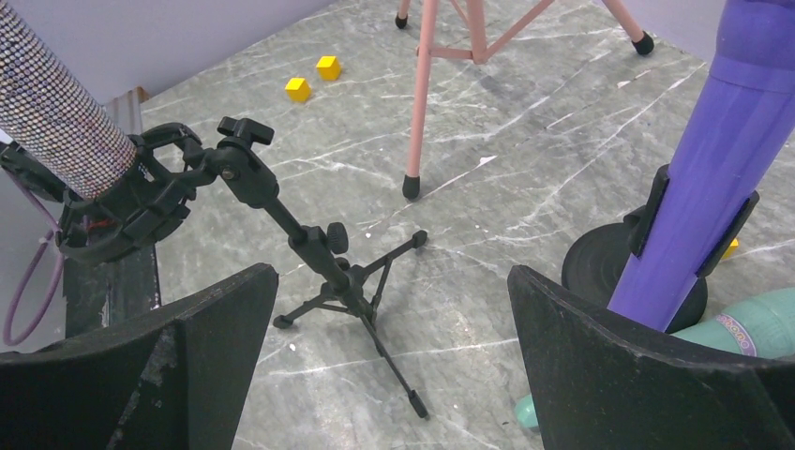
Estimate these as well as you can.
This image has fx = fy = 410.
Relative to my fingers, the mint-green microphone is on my right.
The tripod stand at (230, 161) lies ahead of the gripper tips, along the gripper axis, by 74 mm.
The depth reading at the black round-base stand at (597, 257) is 370 mm.
